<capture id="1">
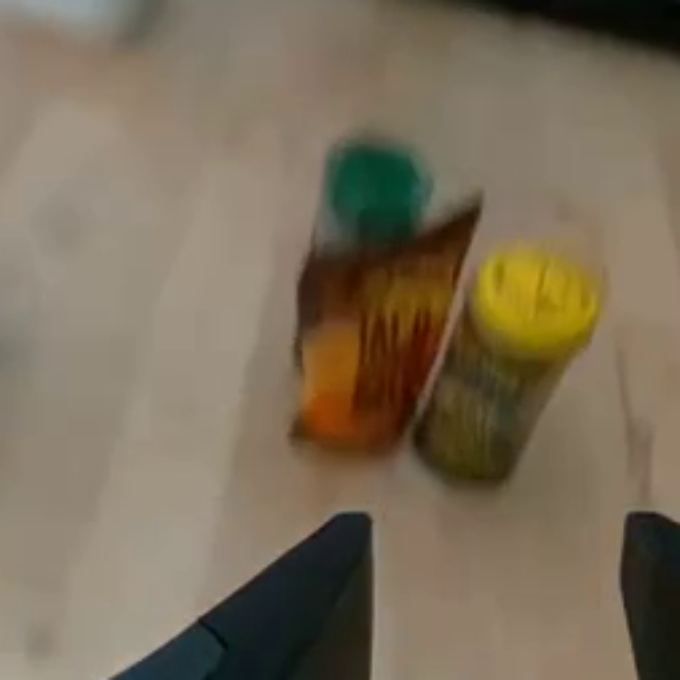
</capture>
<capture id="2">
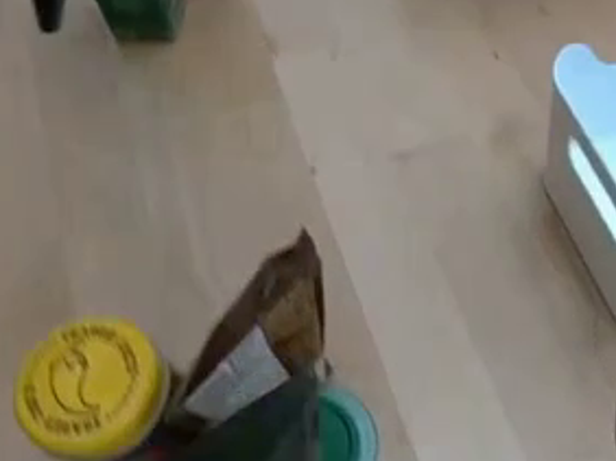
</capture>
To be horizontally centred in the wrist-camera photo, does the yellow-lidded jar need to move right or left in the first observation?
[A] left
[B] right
[A]
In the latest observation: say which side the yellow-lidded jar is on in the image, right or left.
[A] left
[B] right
[A]
